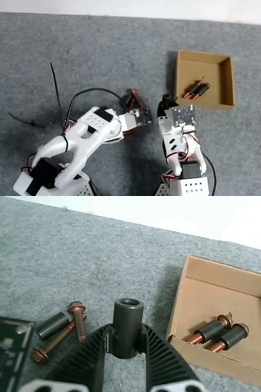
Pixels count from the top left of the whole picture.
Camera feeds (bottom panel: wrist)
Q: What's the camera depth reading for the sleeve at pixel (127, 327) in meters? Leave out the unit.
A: 0.122
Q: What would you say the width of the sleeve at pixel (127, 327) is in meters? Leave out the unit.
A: 0.019
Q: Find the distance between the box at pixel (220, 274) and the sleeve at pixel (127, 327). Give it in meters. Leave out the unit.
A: 0.221
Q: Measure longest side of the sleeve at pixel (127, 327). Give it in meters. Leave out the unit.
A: 0.042
